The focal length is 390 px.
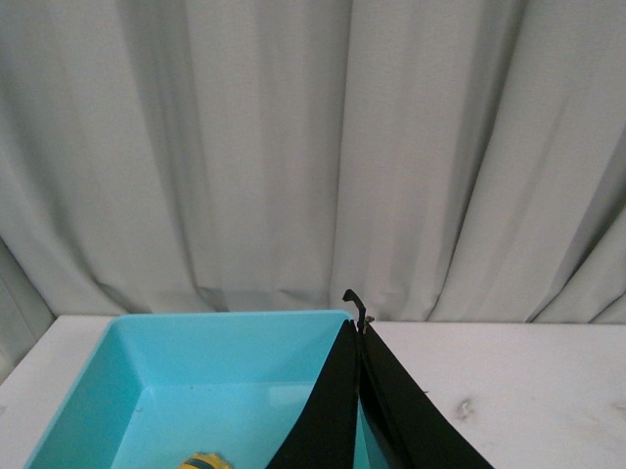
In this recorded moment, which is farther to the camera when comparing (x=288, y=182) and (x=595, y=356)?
(x=595, y=356)

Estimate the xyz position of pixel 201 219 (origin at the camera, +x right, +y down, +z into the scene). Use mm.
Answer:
(-120, -22, 421)

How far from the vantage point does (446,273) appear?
462 millimetres

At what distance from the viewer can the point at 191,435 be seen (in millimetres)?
385

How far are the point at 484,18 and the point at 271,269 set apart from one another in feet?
1.028

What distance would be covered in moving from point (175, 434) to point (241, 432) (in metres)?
0.065

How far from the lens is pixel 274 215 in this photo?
0.405 metres

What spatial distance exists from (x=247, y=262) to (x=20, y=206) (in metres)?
0.235

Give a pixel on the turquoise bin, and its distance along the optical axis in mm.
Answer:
[128, 364], 401 mm

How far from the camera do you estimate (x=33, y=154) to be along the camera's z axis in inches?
14.47

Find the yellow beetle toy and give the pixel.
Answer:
(203, 461)

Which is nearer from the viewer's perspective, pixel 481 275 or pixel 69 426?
pixel 69 426

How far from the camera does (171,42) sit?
0.322 meters

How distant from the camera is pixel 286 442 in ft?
0.204

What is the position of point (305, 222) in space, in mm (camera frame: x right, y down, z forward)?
(-7, -19, 415)

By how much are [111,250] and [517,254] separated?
0.459 m

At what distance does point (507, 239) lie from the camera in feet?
1.370

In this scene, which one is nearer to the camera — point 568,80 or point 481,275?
point 568,80

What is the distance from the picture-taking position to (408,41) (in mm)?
304
